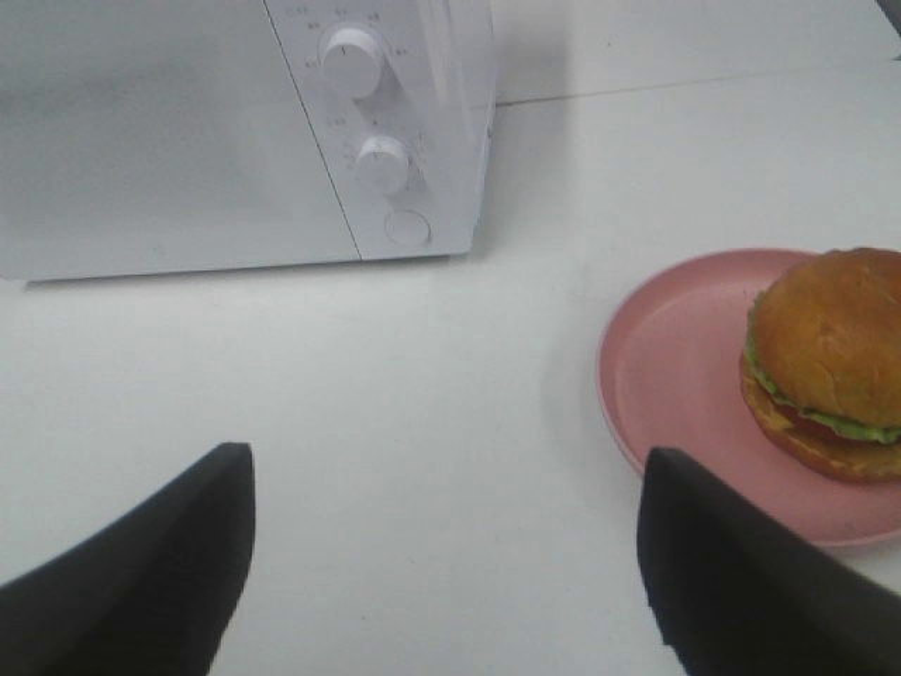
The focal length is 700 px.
Forward gap along the gripper's pointing direction between gripper tips and the burger located at [831, 359] (inches)?
Answer:
Roughly 8.3 inches.
Determine the left-right offset of the pink plate located at [675, 354] from the fingertips. In inches, please.
Answer:
Probably 6.0 inches to the right.
How much farther forward along the gripper's pointing direction is the pink plate located at [675, 354] than the fingertips (inches)?
Answer:
Approximately 12.3 inches.
